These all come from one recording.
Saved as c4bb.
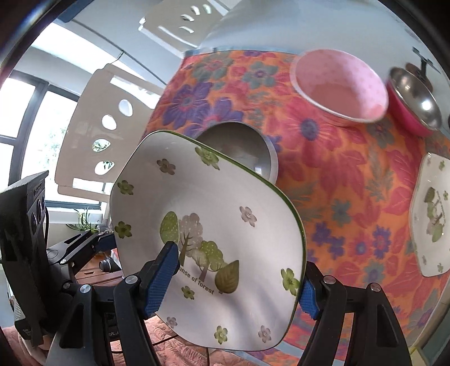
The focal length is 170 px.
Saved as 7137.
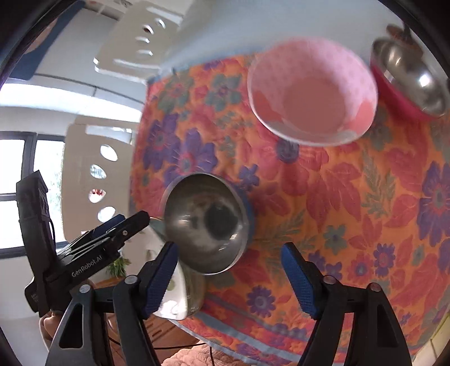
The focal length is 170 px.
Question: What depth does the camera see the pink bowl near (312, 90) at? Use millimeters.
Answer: 180 millimeters

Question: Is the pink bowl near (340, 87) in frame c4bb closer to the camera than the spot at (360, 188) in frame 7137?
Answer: nope

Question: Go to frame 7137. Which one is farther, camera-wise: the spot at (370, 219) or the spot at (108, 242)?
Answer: the spot at (370, 219)

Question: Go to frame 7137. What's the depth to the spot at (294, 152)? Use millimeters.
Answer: 201 millimeters

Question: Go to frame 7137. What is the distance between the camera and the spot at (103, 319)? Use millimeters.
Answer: 56 millimeters

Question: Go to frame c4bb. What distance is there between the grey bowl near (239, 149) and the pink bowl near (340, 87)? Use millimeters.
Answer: 213 millimeters

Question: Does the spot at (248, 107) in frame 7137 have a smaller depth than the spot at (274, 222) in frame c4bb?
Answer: nope

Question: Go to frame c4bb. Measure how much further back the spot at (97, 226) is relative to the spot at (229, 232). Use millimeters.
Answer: 1257 millimeters

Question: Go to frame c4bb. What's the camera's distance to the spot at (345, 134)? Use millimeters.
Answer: 200 millimeters

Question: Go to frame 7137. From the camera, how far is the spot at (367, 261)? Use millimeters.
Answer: 157 millimeters

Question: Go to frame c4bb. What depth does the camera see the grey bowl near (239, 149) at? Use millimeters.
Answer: 215 millimeters

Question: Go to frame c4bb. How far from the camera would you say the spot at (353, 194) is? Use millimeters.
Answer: 192 millimeters

